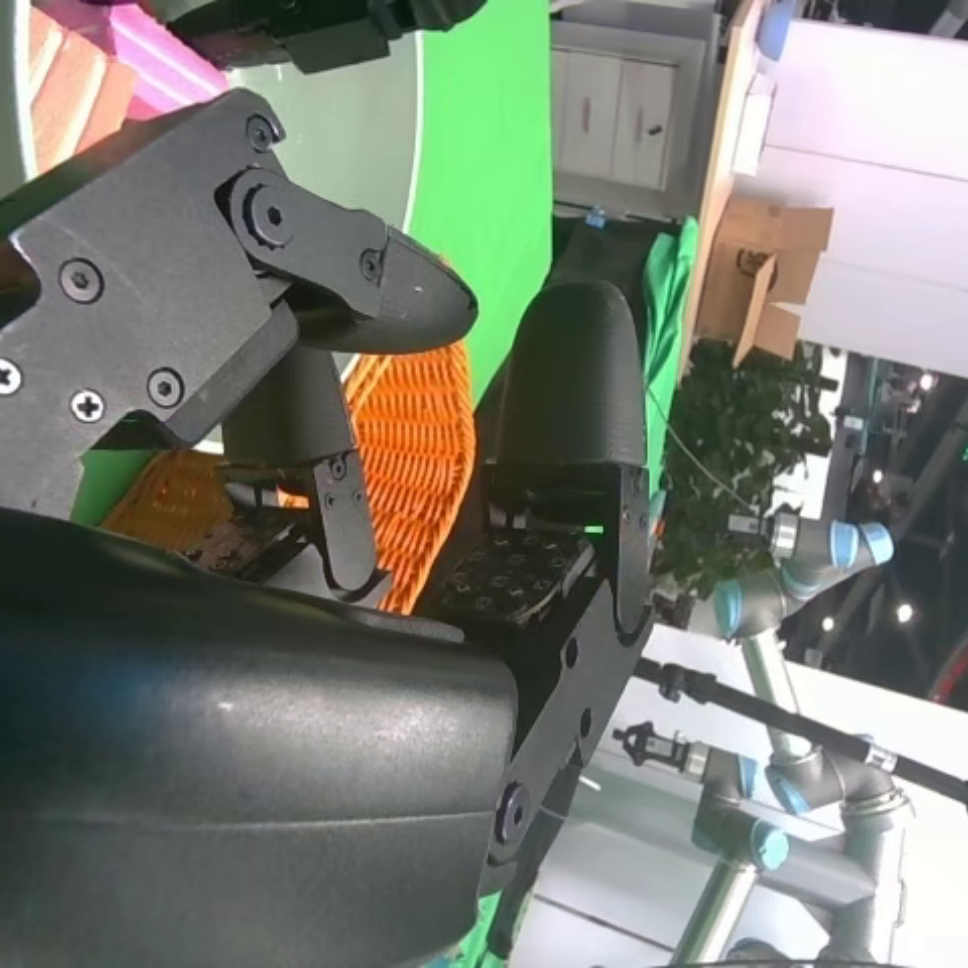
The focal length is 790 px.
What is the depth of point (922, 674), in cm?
525.3
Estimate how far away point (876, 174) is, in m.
2.27
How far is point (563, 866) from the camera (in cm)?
168.7
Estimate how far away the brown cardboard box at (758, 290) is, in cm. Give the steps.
True span ≈ 46.5 cm
Edges: (741, 359), (779, 206)
Apparent span = √((779 - 741)² + (359 - 206)²) = 158 px
Distance = focal length × true span / apparent span = 790 × 46.5 / 158 = 232.5 cm
